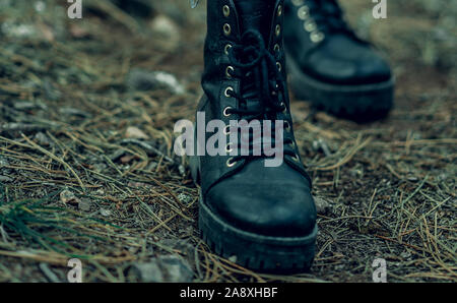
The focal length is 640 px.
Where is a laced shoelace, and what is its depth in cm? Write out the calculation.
Pixel: (257, 84)
Endpoints: (249, 29), (265, 156)
Apparent size = √((265 - 249)² + (156 - 29)²) = 128 px
Physical size ≈ 12.7 cm
Distance from the camera = focal length × physical size / apparent size = 640 × 12.7 / 128 = 63.5 cm
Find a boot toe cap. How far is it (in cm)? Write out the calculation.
Pixel: (265, 203)
Endpoints: (206, 196), (315, 209)
Apparent size = √((315 - 206)² + (209 - 196)²) = 110 px
Physical size ≈ 10.1 cm
Distance from the camera = focal length × physical size / apparent size = 640 × 10.1 / 110 = 58.8 cm
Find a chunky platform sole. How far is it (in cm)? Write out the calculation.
Pixel: (253, 242)
Endpoints: (199, 216), (308, 268)
Apparent size = √((308 - 199)² + (268 - 216)²) = 121 px
Physical size ≈ 10.9 cm
Distance from the camera = focal length × physical size / apparent size = 640 × 10.9 / 121 = 57.7 cm
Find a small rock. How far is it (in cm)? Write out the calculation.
Pixel: (162, 270)
Endpoints: (129, 270), (191, 270)
Apparent size = 191 - 129 = 62 px
Physical size ≈ 5.4 cm
Distance from the camera = focal length × physical size / apparent size = 640 × 5.4 / 62 = 55.7 cm
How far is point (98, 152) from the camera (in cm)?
73.7
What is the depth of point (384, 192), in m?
0.72
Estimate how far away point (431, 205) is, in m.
0.69
